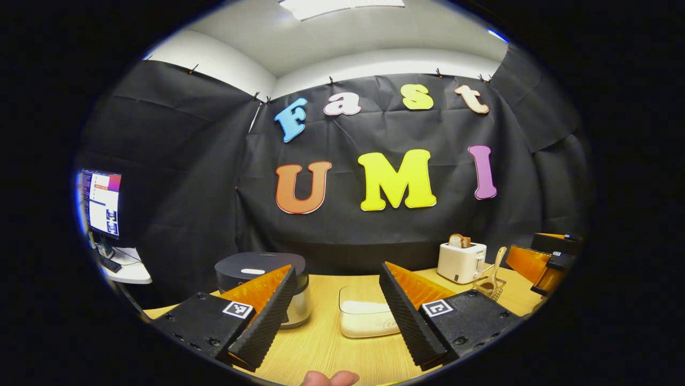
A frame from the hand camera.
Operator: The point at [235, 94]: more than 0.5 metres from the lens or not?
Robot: yep
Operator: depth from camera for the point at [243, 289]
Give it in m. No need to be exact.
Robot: 0.09 metres, roughly.
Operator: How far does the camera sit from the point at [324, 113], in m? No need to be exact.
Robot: Maybe 0.90 metres.
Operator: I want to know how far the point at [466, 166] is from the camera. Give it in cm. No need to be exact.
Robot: I'd estimate 60 centimetres.
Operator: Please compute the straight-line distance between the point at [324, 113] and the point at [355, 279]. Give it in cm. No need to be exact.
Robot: Best guess: 100 centimetres.
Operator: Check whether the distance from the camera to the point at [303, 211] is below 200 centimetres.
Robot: yep
